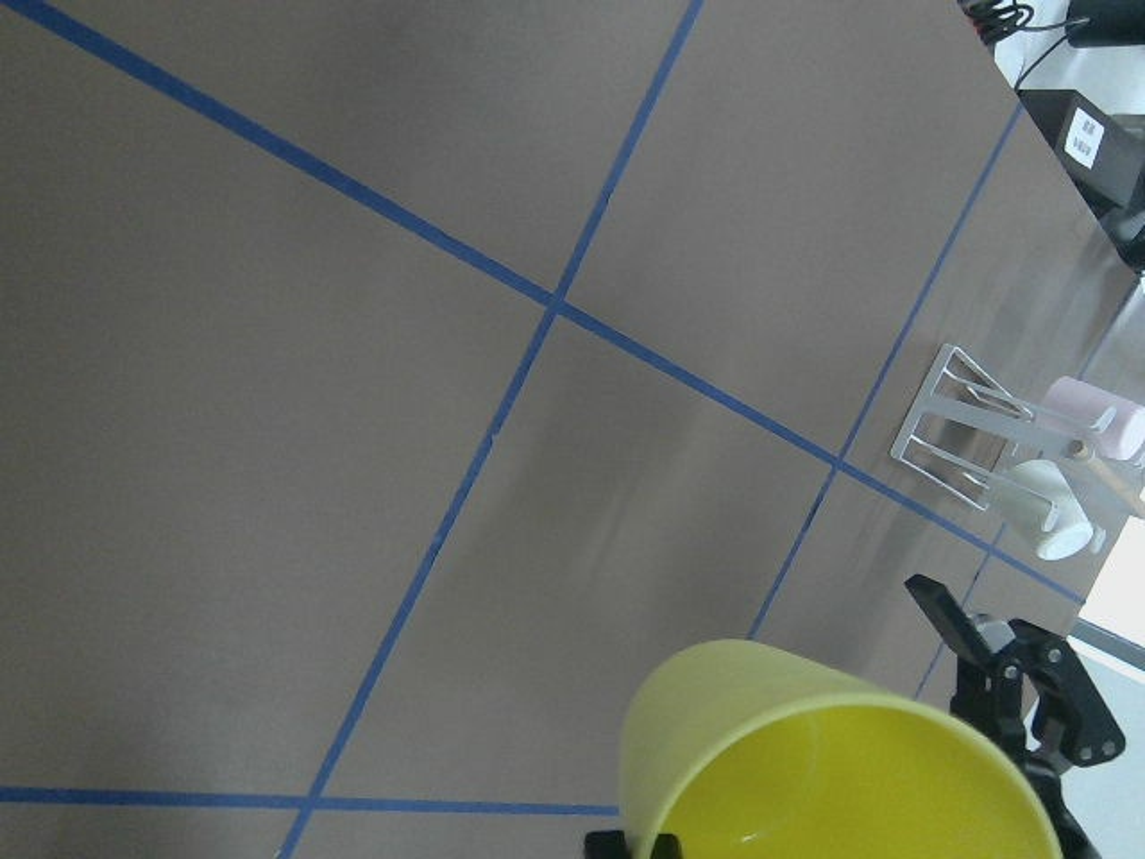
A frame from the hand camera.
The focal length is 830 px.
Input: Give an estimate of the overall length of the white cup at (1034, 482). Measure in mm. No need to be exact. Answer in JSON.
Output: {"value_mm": 99}
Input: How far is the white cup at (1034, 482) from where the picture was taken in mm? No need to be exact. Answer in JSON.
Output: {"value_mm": 842}
